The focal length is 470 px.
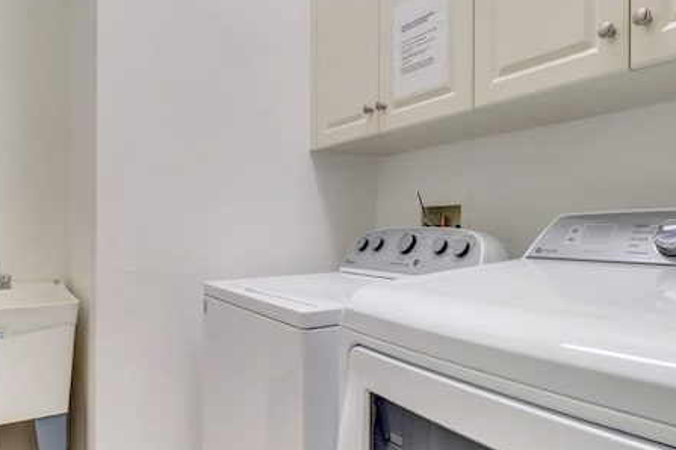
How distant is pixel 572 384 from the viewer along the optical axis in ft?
1.59

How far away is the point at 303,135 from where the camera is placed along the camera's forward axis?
1.79 m

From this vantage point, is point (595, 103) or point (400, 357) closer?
point (400, 357)

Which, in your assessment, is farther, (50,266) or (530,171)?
(50,266)

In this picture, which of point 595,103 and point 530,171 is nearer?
point 595,103

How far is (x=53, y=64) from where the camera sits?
1.95 metres

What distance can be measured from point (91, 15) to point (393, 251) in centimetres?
118

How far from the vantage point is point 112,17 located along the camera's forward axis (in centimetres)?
145

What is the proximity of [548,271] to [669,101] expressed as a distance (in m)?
0.53

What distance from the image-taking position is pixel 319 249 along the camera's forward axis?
1.81 m

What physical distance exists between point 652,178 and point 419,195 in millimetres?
761

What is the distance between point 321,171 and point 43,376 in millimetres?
1152

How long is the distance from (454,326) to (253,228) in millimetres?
1134

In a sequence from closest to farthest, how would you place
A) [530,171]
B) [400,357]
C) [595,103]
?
[400,357] < [595,103] < [530,171]

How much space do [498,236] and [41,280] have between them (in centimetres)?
176

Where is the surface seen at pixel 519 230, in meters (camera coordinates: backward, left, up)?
(-1.41, -0.54, -0.02)

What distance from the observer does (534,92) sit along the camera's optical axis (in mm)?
1069

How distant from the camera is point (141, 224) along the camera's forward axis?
1.46 m

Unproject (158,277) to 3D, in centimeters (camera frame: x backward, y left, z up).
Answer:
(-148, 56, -17)

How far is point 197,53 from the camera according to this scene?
1.59 m

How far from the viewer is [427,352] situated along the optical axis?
65 centimetres

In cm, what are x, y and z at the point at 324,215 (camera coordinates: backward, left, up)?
(-183, 5, 3)

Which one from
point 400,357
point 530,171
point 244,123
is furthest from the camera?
point 244,123
